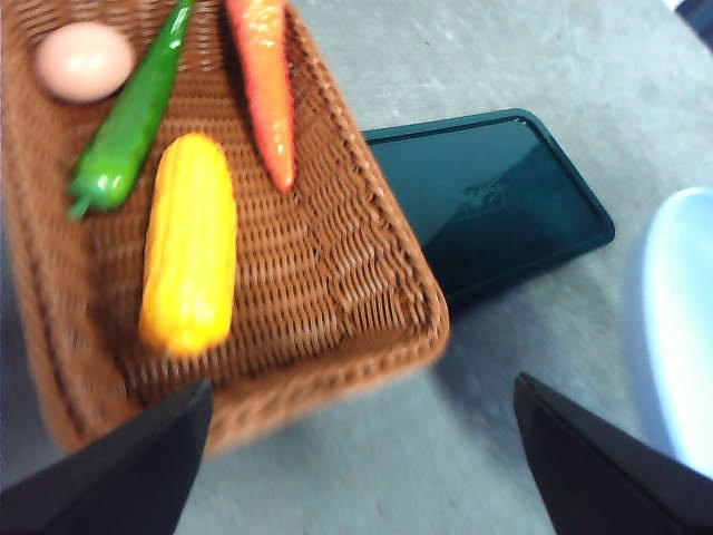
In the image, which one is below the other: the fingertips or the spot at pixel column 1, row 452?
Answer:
the spot at pixel column 1, row 452
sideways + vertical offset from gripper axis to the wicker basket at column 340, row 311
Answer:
left: 0.017m, then down: 0.068m
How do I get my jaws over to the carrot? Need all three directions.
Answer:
left: 0.073m, then up: 0.108m, then forward: 0.270m
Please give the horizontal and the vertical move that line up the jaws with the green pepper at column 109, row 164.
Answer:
left: 0.141m, then up: 0.027m
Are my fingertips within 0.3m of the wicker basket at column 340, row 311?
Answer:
yes
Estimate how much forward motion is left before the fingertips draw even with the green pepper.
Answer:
roughly 0.176m
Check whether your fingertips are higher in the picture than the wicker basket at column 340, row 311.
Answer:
no
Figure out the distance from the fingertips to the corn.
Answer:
roughly 0.162m
